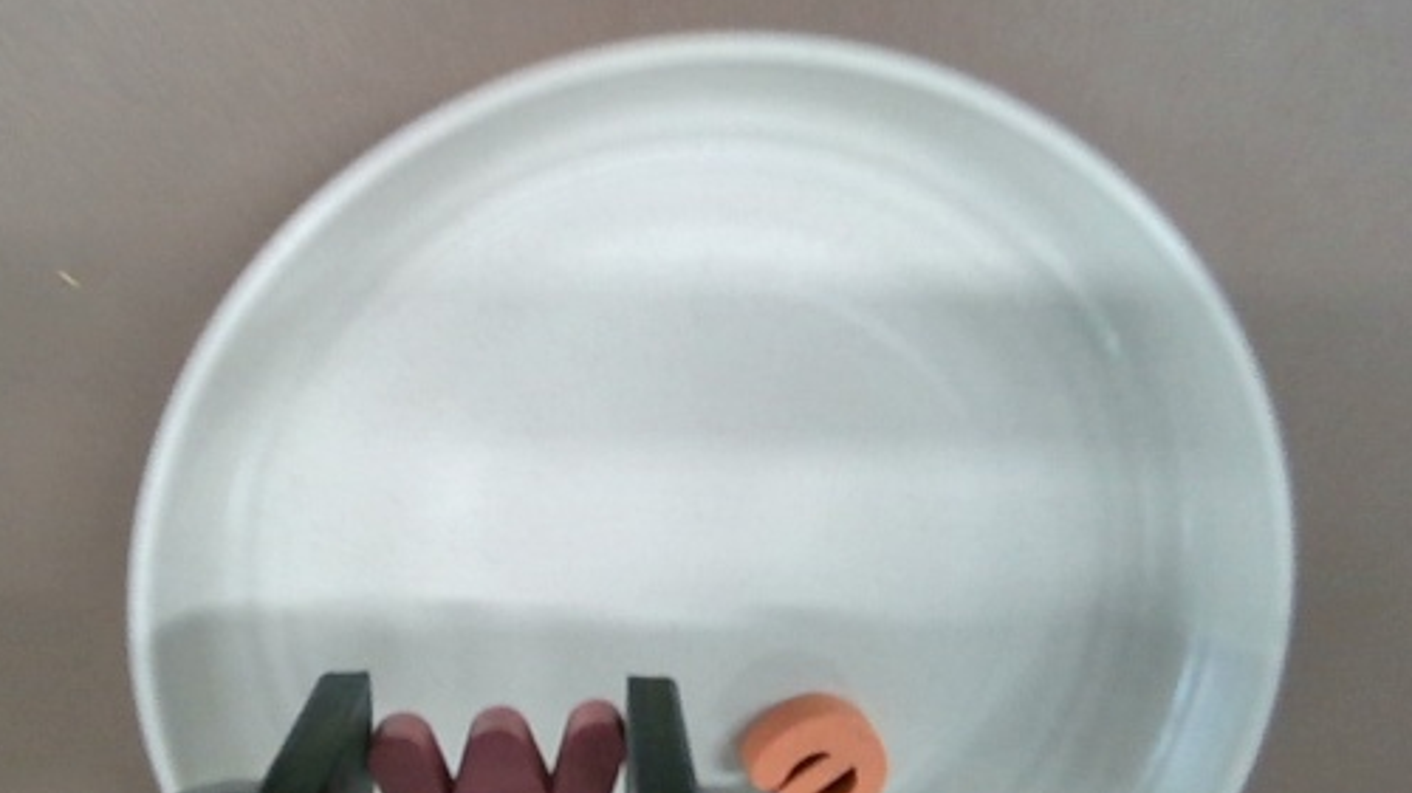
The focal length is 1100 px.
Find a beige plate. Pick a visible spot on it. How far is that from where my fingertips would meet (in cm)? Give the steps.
Where the fingertips would meet: pixel (502, 740), depth ≈ 16.4 cm
Beige plate: pixel (794, 371), depth ≈ 19.7 cm
Ahead = object depth - fingertip depth = 19.7 - 16.4 = 3.3 cm
Right of the fingertips ≈ 5.0 cm
Down from the fingertips ≈ -5.5 cm
Straight-line distance = √(ahead² + right² + down²) = √(3.3² + 5.0² + (-5.5)²) = 8.1 cm
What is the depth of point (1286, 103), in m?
0.200
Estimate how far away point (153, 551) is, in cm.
17.7
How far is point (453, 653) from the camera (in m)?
0.203
